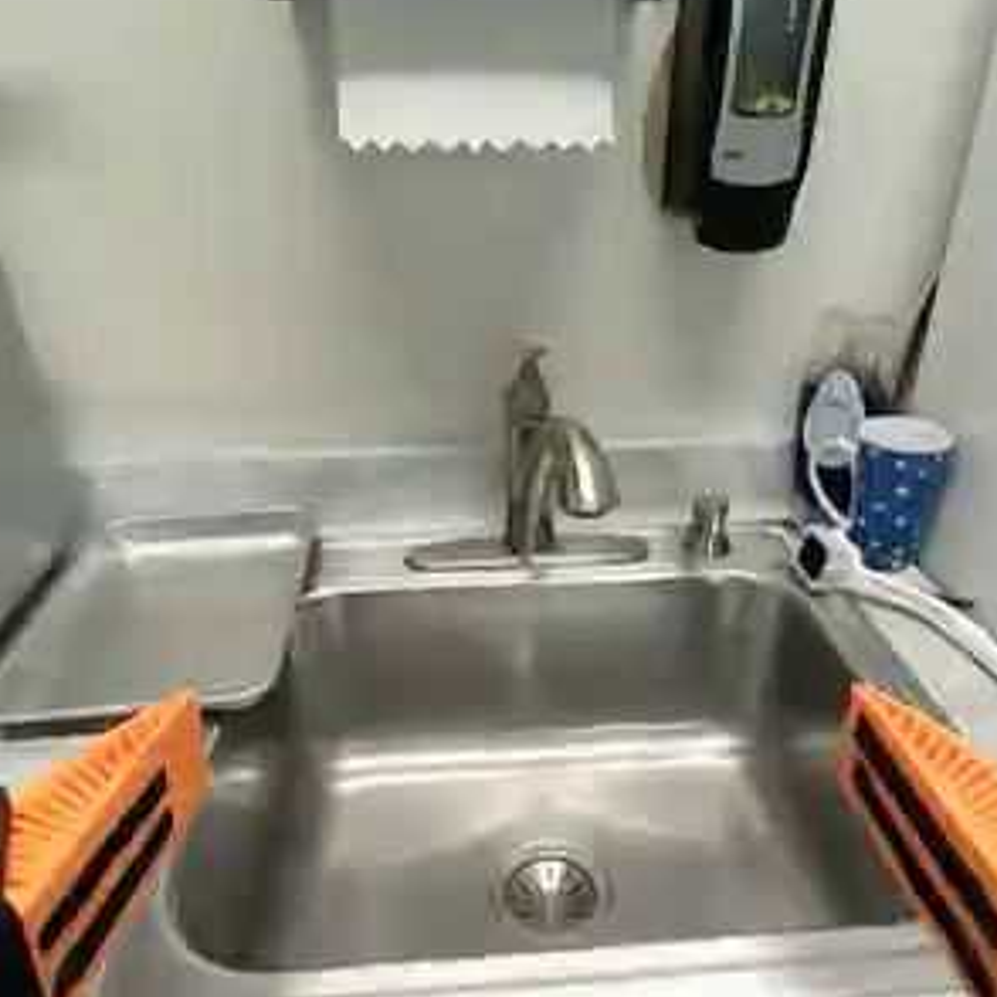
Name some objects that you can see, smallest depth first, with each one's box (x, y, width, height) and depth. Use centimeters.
metal faucet: [407, 349, 241, 224], 64.0 cm
blue patterned cup: [848, 417, 108, 156], 76.5 cm

